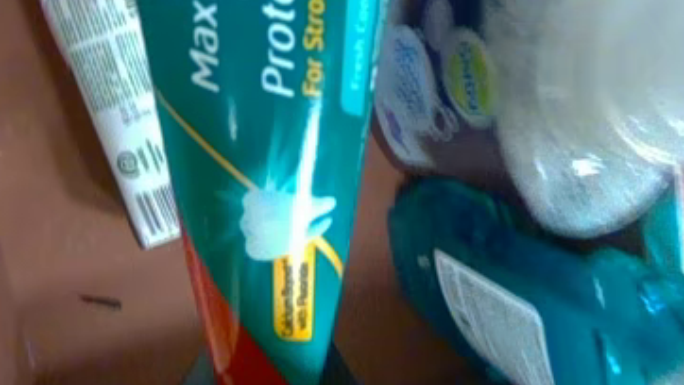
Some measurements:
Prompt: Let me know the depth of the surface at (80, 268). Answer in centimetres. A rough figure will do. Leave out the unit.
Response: 21

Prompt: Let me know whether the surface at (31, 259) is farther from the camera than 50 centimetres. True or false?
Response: false

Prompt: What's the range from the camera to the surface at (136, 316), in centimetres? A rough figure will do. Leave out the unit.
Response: 22

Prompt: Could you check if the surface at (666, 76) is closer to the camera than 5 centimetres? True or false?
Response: false

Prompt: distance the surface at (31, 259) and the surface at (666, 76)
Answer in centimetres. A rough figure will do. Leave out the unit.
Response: 20

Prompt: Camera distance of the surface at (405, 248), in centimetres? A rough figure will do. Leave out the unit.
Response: 23

